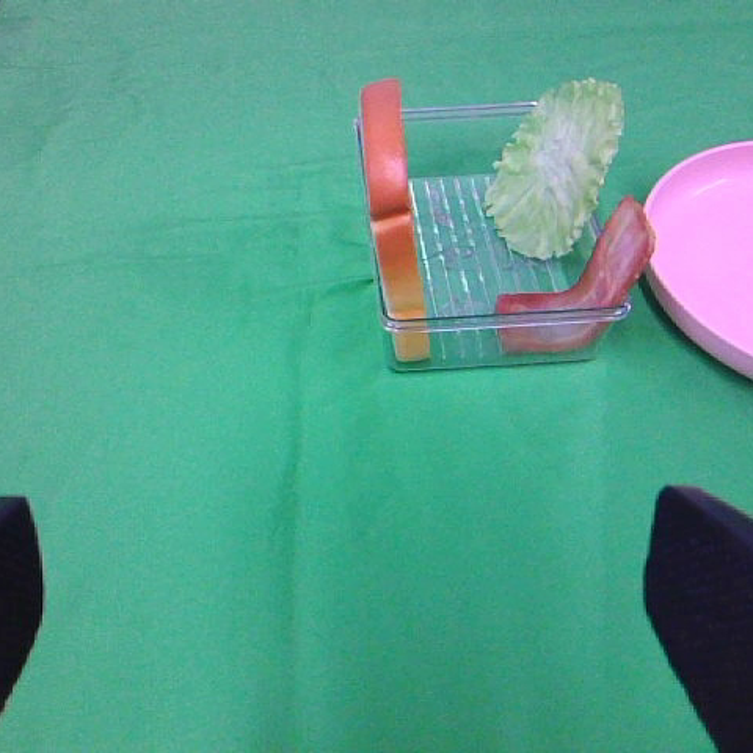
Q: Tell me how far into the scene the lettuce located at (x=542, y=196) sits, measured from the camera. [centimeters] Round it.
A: 50 cm
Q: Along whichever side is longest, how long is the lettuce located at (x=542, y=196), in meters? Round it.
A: 0.11 m
